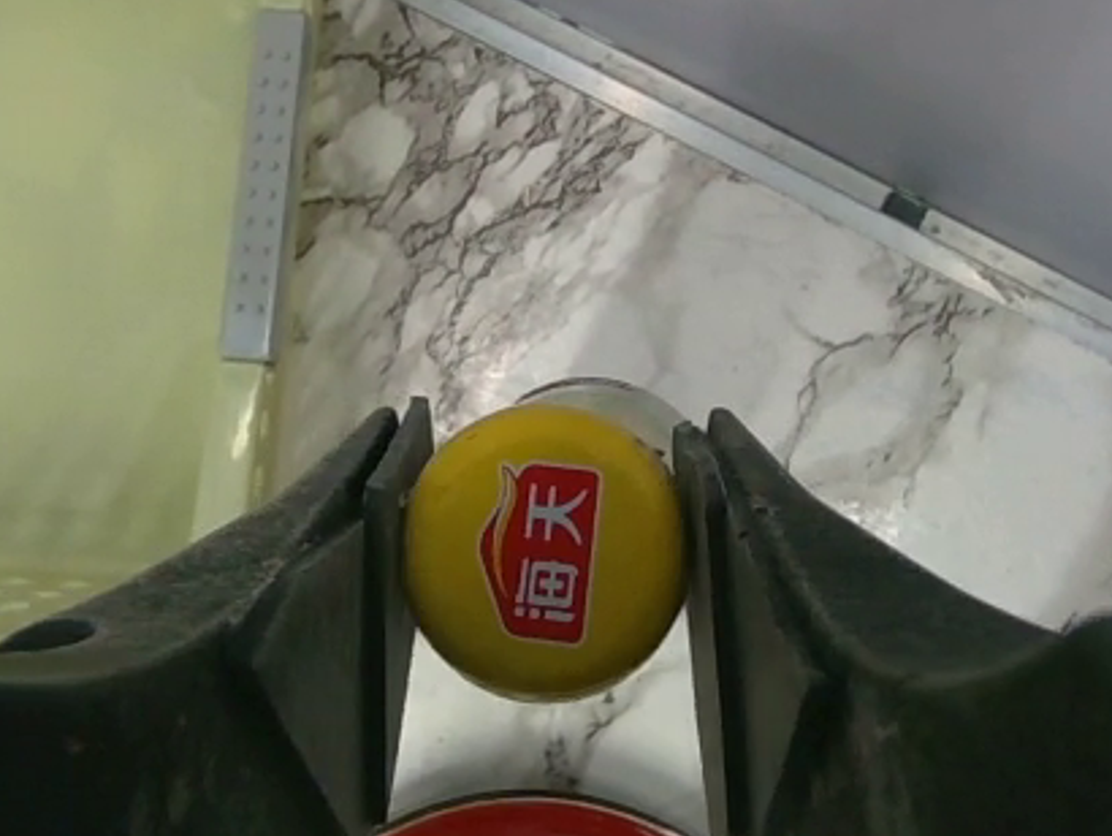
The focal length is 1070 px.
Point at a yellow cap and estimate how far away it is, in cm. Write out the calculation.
Position in the image: (543, 519)
Endpoints: (543, 405), (543, 698)
Span in pixels = 698 − 405 = 293 px
True span ≈ 2.8 cm
Depth = focal length × true span / span in pixels = 1070 × 2.8 / 293 = 10.2 cm
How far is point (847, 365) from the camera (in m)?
0.316
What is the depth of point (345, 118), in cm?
32.0
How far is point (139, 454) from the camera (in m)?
0.299
